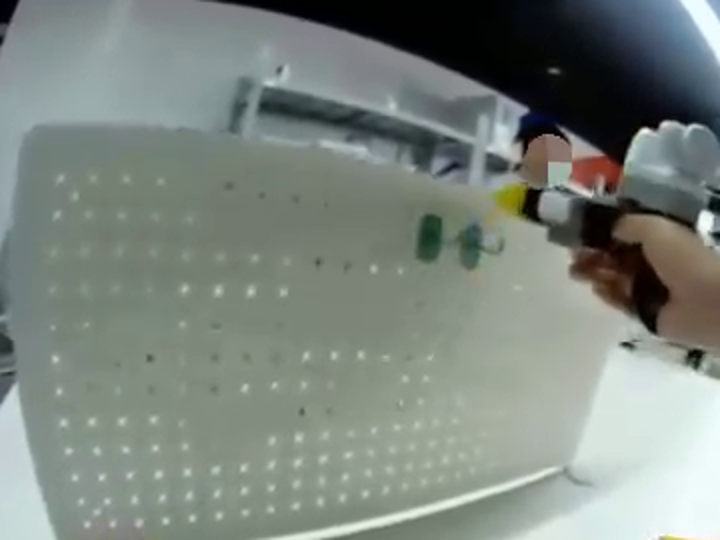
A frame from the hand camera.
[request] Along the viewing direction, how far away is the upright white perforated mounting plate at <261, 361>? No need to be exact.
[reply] Roughly 0.3 metres.
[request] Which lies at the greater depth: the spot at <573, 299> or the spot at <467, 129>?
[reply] The spot at <467, 129>.
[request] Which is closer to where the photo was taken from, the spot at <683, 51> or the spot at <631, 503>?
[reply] The spot at <631, 503>.
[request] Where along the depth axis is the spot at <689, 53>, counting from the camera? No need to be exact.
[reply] Roughly 2.1 metres.
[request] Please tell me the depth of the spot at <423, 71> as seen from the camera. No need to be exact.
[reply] Roughly 3.1 metres.
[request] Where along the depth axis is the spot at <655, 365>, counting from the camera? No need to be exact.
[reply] Roughly 1.5 metres.
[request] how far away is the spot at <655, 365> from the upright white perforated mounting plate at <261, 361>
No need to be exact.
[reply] Roughly 1.8 metres.
